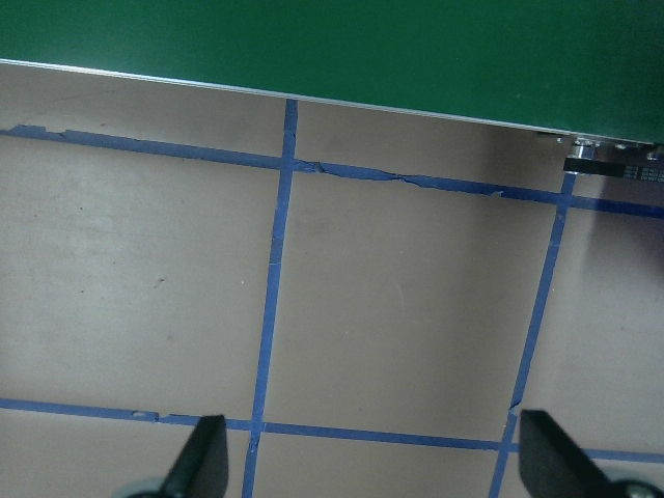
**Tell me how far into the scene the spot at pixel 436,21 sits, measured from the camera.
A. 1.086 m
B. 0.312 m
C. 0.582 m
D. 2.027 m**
B

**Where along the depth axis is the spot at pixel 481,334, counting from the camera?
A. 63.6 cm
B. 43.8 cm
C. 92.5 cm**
B

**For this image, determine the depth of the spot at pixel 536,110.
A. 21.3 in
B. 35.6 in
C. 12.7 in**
C

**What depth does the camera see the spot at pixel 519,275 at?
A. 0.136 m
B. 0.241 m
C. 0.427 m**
C

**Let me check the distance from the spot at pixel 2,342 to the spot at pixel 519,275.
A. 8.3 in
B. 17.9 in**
B

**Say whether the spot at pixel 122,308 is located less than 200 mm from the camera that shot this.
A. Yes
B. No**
B

